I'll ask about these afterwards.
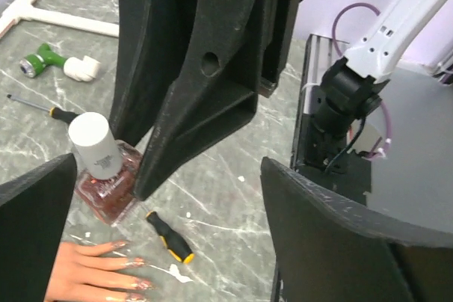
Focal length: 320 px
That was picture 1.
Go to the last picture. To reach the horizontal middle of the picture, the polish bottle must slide right.
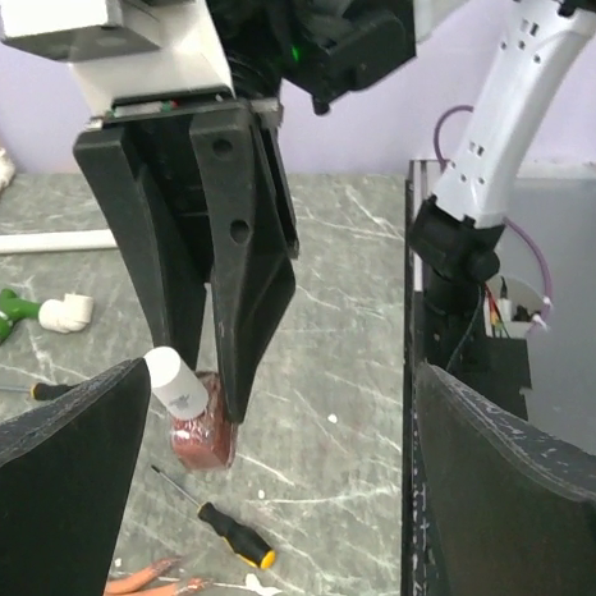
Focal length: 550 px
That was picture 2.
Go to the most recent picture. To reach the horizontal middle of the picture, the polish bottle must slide right.
